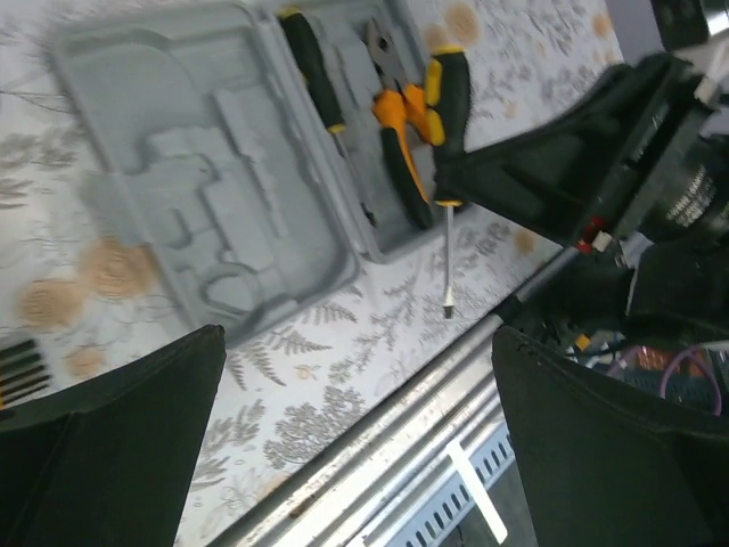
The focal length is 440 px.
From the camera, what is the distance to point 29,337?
0.787ft

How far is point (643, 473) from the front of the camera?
0.07 metres

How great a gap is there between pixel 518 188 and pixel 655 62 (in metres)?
0.08

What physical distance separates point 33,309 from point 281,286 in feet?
0.46

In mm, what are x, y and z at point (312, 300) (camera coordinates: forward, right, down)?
(302, -37, 14)

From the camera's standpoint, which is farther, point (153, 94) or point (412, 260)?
point (412, 260)

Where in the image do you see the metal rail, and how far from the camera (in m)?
(456, 389), 0.389 m

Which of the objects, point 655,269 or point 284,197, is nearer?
point 284,197

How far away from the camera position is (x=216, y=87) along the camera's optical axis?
0.945ft

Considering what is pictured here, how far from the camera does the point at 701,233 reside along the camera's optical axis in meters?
0.23

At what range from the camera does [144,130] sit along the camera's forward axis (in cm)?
26.6

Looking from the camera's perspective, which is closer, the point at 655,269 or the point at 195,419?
the point at 195,419

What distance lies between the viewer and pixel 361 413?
34.1 cm

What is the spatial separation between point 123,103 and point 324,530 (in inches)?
12.50

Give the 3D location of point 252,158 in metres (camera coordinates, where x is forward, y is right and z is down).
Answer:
(0.286, -0.074, -0.078)

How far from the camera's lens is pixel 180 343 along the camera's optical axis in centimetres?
12.2

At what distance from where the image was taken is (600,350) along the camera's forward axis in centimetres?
48.4

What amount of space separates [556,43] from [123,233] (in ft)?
1.54
